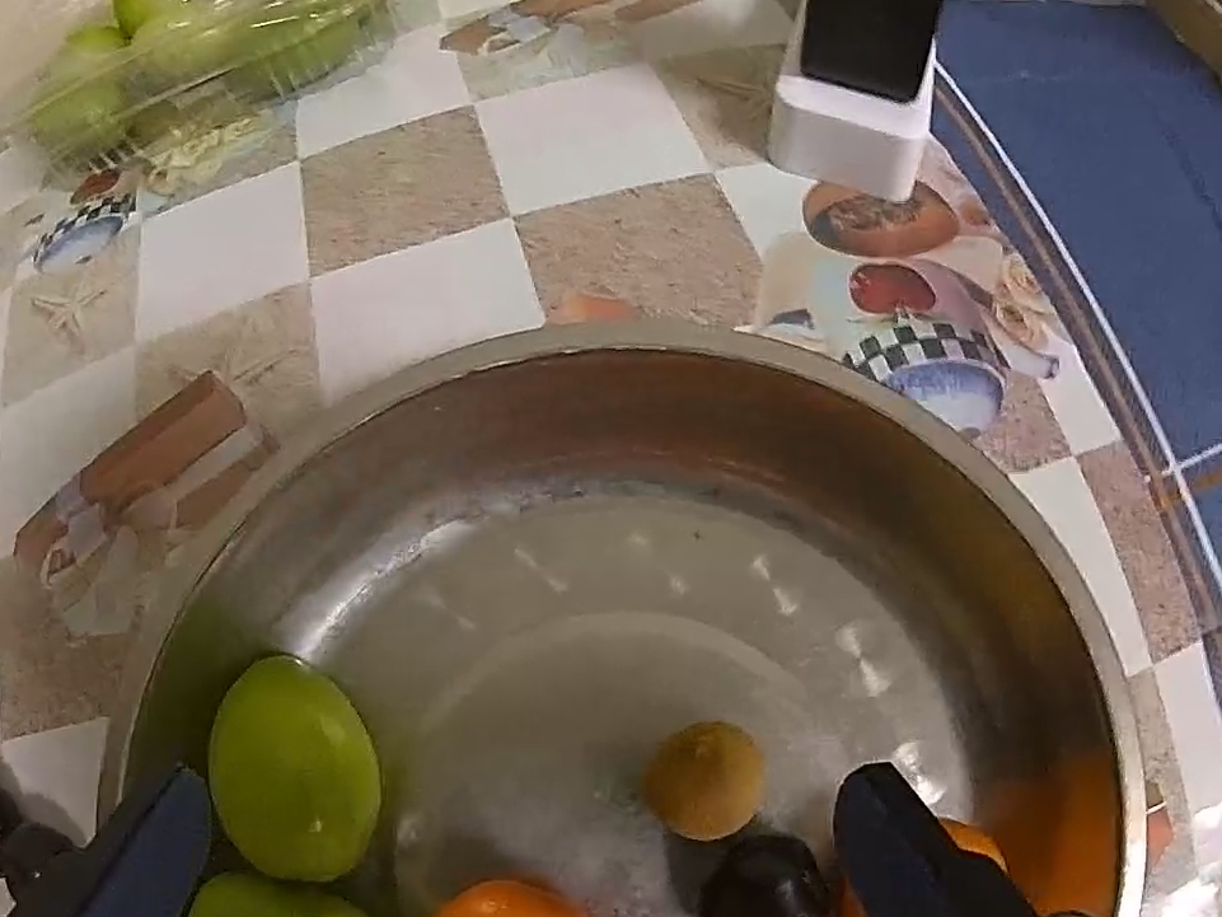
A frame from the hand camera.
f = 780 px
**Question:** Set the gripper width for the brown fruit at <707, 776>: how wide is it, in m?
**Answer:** Around 0.025 m

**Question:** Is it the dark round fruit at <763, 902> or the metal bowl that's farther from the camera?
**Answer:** The metal bowl

